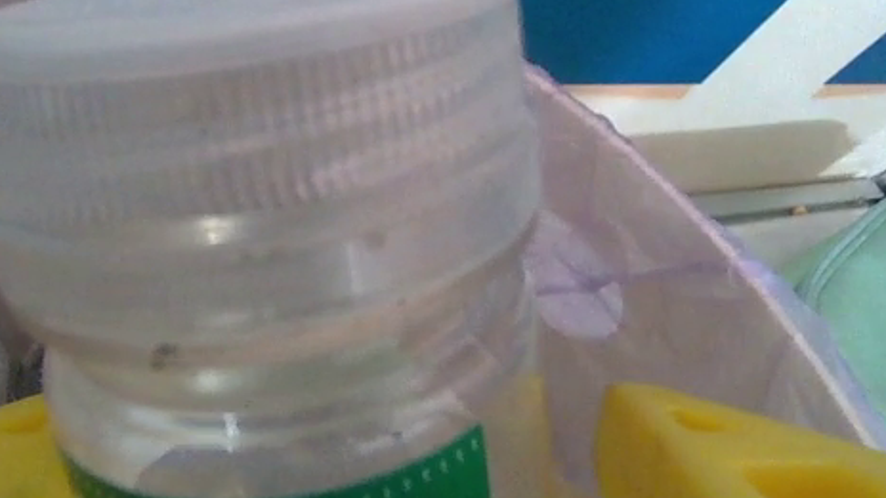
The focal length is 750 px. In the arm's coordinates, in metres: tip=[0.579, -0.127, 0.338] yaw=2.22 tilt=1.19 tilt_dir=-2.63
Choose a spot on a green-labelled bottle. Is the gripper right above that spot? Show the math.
Green-labelled bottle: pixel (254, 184)
Going straight down, the gripper lands at: (363, 423)
Gap right in the picture ≈ -0.023 m
Gap up in the picture ≈ 0.003 m
Picture right, in the arm's axes = (cos(yaw), sin(yaw)) = (cos(2.22), sin(2.22)) = (-0.605, 0.797)
Picture up, in the arm's axes = (-sin(yaw), cos(yaw)) = (-0.797, -0.605)
Move = gap right × picture right + gap up × picture up = -0.023 × (-0.605, 0.797) + 0.003 × (-0.797, -0.605) = (0.012, -0.020) m
Goal = tip + move = (0.579, -0.127) + (0.012, -0.020) = (0.591, -0.147) m
Distance to move = √(0.012² + (-0.020)²) = 0.023 m
Lined up (within 0.02 m)? 0.023 ≥ 0.02, so no
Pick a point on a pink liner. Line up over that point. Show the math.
Pink liner: pixel (655, 260)
Going straight down, the gripper lands at: (363, 423)
Gap right in the picture ≈ 0.072 m
Gap up in the picture ≈ 0.051 m
Picture right, in the arm's axes = (cos(yaw), sin(yaw)) = (cos(2.22), sin(2.22)) = (-0.605, 0.797)
Picture up, in the arm's axes = (-sin(yaw), cos(yaw)) = (-0.797, -0.605)
Move = gap right × picture right + gap up × picture up = 0.072 × (-0.605, 0.797) + 0.051 × (-0.797, -0.605) = (-0.084, 0.027) m
Goal = tip + move = (0.579, -0.127) + (-0.084, 0.027) = (0.495, -0.100) m
Distance to move = √((-0.084)² + 0.027²) = 0.088 m
Already lined up (within 0.02 m)? 0.088 ≥ 0.02, so no
